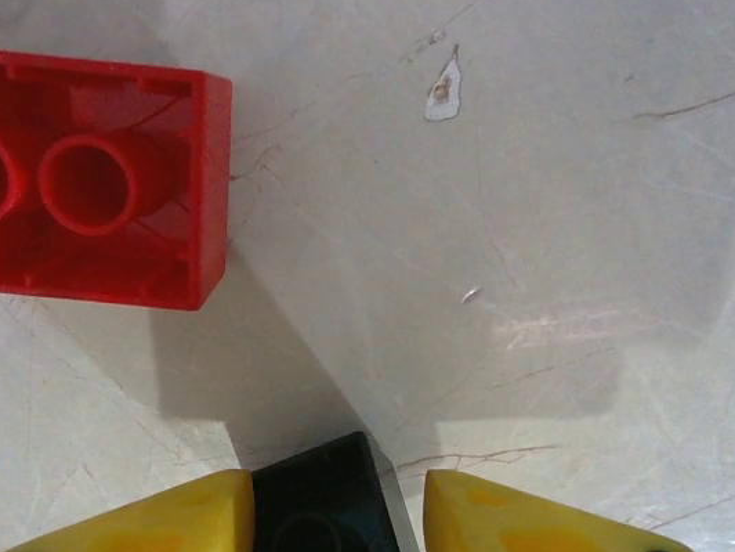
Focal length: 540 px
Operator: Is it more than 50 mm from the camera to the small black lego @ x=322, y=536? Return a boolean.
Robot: True
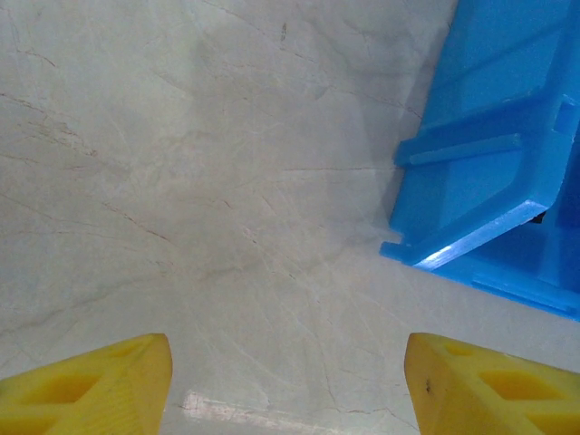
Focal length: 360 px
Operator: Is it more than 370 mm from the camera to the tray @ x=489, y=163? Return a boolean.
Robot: False
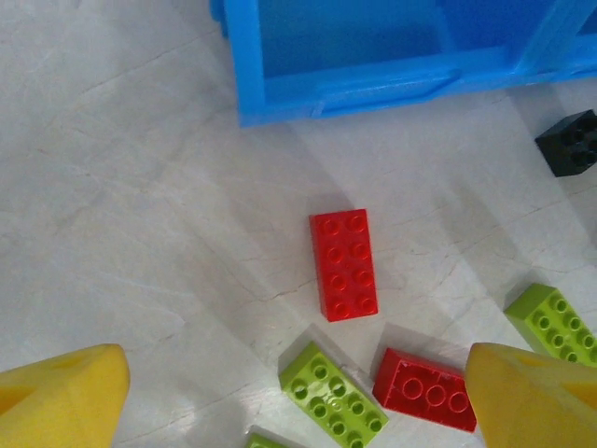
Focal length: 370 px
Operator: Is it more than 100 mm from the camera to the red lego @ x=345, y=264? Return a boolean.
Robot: True
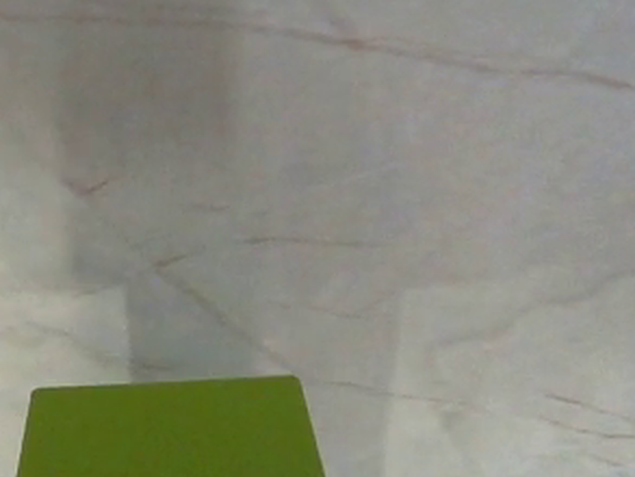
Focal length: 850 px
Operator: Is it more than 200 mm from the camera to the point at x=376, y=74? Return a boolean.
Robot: False
